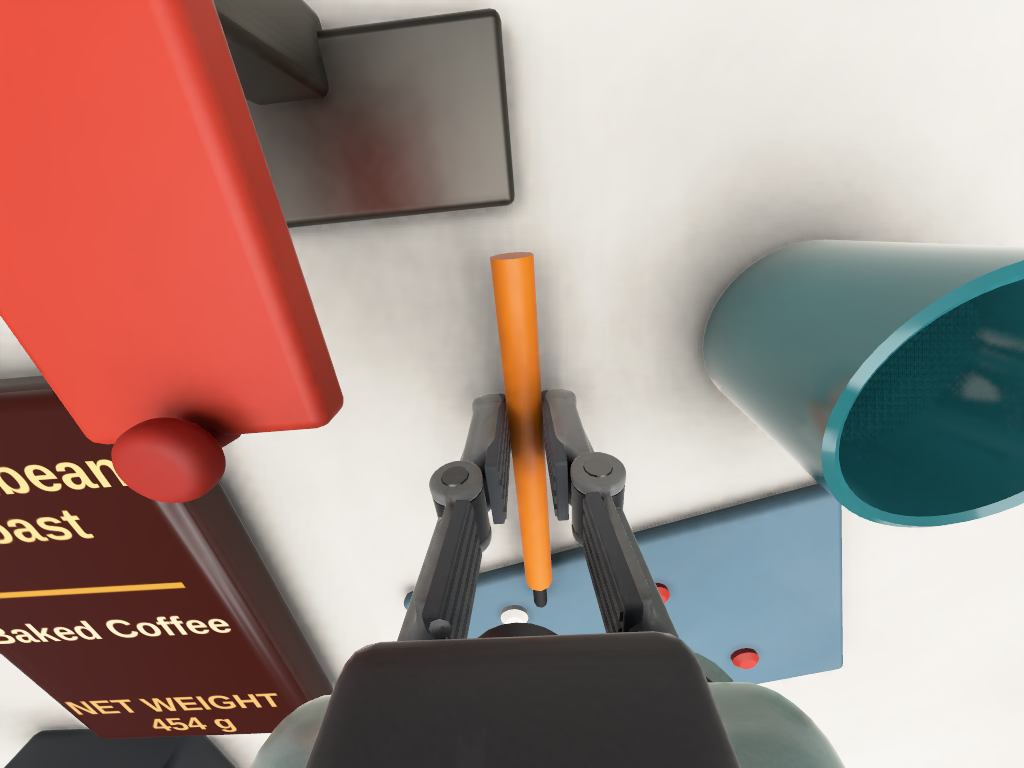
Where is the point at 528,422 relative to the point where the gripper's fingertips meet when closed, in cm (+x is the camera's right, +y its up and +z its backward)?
(0.1, 0.6, 0.1)

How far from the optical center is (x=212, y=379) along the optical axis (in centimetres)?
6.5

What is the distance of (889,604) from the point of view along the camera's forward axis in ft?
0.721

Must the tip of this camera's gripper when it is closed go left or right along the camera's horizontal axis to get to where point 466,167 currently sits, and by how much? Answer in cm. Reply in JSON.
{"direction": "left", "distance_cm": 2.0}

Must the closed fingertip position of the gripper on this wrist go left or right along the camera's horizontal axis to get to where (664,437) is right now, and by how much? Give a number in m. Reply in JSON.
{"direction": "right", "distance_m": 0.067}

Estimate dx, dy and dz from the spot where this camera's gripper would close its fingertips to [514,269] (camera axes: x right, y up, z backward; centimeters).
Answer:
(-0.5, 5.5, 2.7)

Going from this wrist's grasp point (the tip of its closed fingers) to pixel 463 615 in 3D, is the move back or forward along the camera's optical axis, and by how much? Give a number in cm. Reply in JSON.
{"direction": "back", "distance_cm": 5.2}

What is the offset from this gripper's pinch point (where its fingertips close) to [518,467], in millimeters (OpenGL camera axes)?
(-3, -13, -11)

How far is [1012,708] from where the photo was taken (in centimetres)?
27.0

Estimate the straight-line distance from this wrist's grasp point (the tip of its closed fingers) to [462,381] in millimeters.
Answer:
42

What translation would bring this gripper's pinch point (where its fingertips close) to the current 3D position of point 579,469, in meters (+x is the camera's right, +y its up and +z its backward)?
(0.013, -0.003, 0.036)

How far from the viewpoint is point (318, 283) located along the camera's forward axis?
0.141 metres

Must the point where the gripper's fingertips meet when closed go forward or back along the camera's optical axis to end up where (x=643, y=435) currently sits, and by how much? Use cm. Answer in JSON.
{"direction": "forward", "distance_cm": 3.5}

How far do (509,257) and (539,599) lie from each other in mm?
173

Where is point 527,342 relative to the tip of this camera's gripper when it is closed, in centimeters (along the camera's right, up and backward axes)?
(0.0, 3.4, 1.5)

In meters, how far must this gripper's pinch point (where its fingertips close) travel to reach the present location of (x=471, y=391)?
0.039

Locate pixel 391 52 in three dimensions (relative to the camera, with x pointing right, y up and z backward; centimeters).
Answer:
(-3.5, 9.5, -10.3)

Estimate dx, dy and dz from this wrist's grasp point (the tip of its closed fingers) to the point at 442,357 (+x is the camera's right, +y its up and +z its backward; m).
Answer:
(-0.035, 0.032, -0.019)
